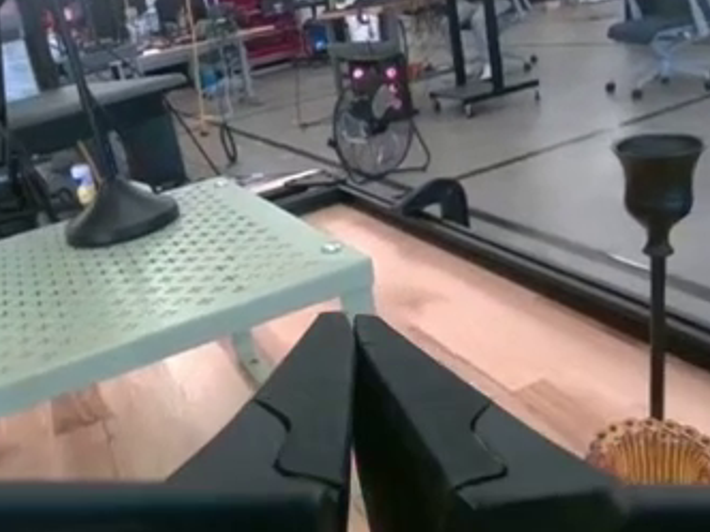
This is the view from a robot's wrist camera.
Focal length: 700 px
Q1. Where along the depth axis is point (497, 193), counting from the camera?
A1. 11.7 ft

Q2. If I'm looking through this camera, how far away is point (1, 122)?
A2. 2.1 ft

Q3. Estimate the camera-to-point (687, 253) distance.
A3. 8.8 ft

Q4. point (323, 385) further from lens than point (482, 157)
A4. no

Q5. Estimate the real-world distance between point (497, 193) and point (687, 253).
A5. 3.5 ft

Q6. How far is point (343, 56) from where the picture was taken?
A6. 14.2 ft

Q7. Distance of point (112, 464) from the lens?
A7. 1.4 ft

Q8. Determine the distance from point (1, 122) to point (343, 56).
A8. 12.7 ft

